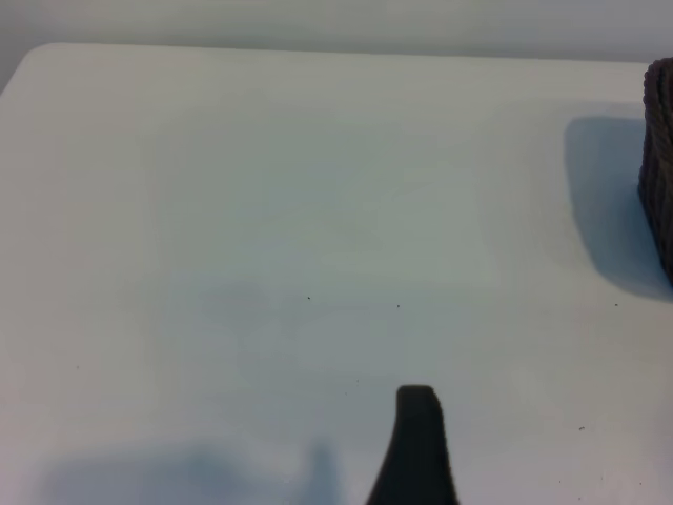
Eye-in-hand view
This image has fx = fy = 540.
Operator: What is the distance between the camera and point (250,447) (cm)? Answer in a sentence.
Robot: The depth of point (250,447) is 23.5 cm.
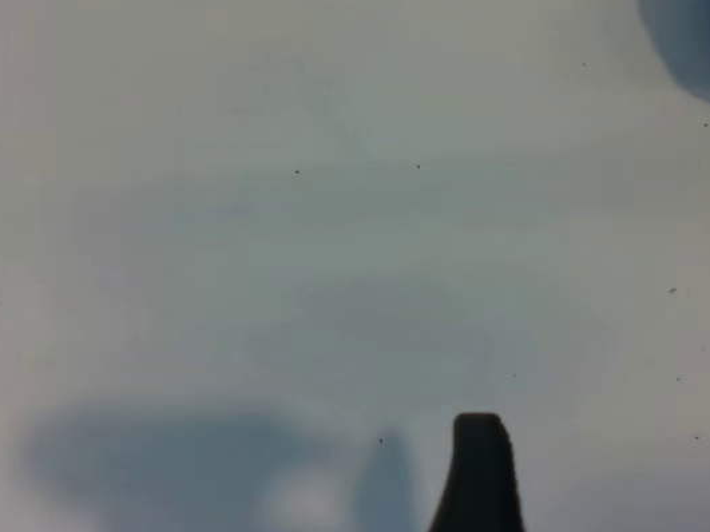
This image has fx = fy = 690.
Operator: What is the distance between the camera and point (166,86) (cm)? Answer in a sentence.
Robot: The depth of point (166,86) is 26.0 cm.
